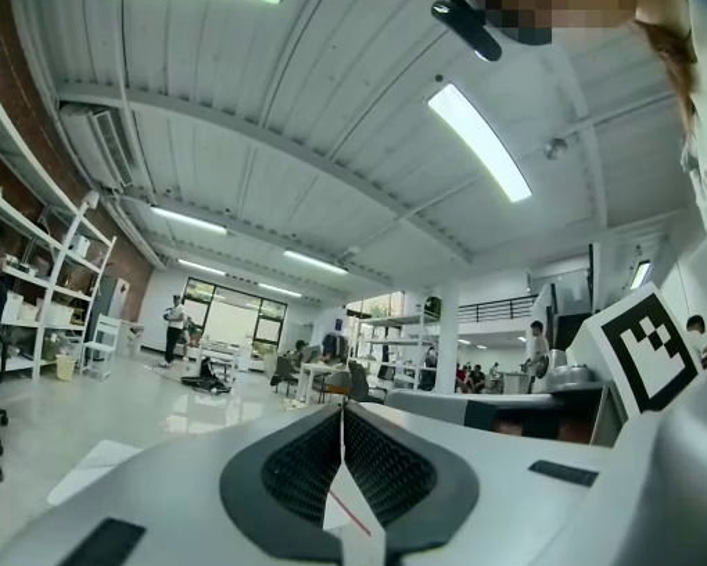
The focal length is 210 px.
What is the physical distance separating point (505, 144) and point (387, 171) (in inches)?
47.82

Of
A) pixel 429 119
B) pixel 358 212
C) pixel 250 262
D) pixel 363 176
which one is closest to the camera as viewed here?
pixel 429 119

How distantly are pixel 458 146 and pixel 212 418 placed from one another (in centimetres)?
403.6

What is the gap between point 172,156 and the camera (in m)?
1.892

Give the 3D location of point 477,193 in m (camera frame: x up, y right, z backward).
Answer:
(1.049, 1.436, -2.170)

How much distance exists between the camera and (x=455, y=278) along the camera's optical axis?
3.525 m

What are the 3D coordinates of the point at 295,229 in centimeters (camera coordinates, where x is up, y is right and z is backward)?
(90.9, -96.1, -341.5)

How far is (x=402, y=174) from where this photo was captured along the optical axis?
6.979 ft

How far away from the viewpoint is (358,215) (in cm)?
291.2

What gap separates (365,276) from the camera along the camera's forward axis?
4.521 m

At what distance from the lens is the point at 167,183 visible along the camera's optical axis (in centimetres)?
233.2

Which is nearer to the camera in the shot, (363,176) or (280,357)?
(363,176)

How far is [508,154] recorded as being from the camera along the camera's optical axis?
1213 millimetres

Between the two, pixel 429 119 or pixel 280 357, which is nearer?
pixel 429 119

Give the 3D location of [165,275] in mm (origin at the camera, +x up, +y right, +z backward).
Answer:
(288, -5046, -4476)

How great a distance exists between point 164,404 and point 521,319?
32.217 feet

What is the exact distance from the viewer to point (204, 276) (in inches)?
182.78

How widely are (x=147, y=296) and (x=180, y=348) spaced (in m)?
1.772

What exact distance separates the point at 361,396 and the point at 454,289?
2.361 metres

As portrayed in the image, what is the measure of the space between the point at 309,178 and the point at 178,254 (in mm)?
4484

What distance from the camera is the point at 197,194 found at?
2.617m

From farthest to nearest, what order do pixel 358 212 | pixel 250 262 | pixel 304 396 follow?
pixel 250 262 > pixel 304 396 > pixel 358 212

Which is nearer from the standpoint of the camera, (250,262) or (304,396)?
(304,396)
